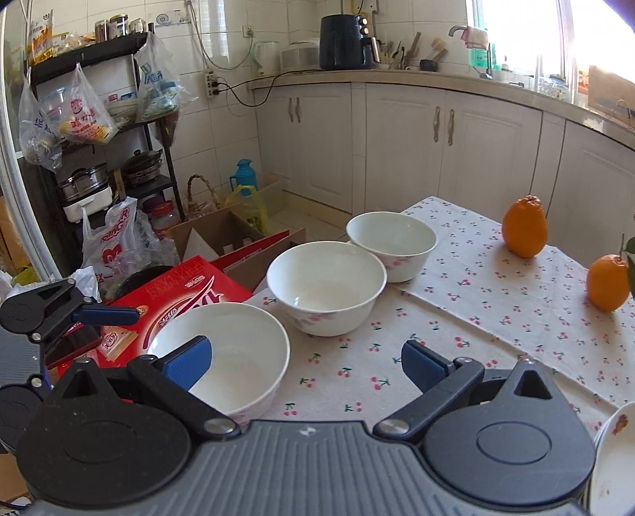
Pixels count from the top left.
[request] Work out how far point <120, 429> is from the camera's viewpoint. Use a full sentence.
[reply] The camera depth at point <120, 429> is 0.047 m.
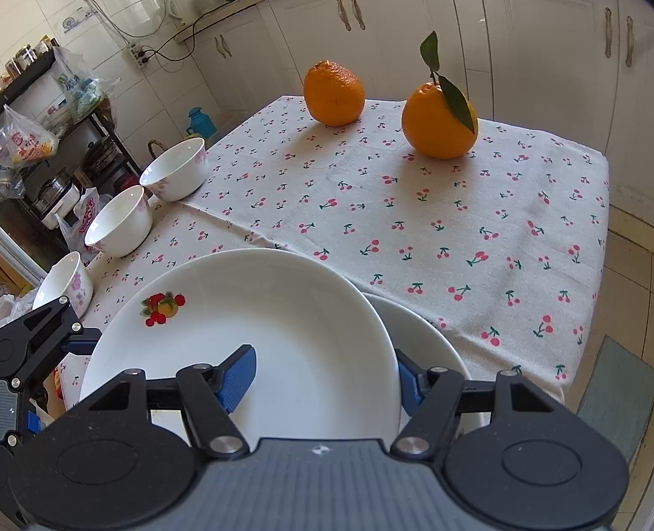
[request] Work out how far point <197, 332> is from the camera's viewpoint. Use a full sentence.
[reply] The camera depth at point <197, 332> is 0.169 m.
